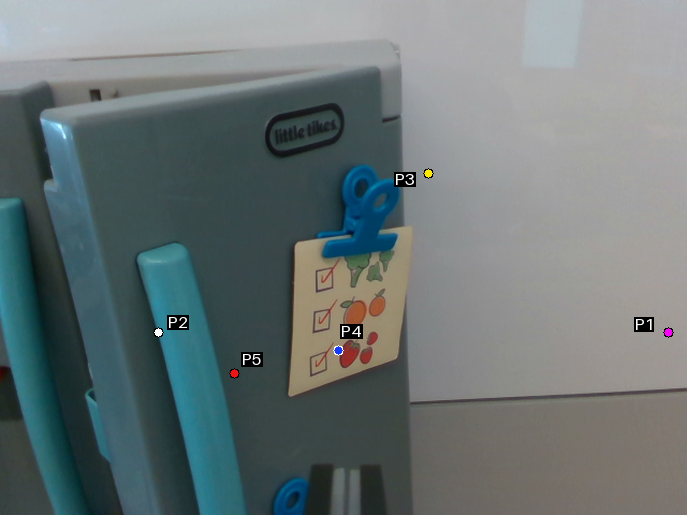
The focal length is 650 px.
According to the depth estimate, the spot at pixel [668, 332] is 599 millimeters from the camera.
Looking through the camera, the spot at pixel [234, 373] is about 281 millimeters away.
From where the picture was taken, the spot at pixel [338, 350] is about 321 millimeters away.
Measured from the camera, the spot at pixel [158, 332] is 235 millimeters away.
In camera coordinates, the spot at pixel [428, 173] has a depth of 543 millimeters.
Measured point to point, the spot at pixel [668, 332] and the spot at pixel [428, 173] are 267 millimeters apart.
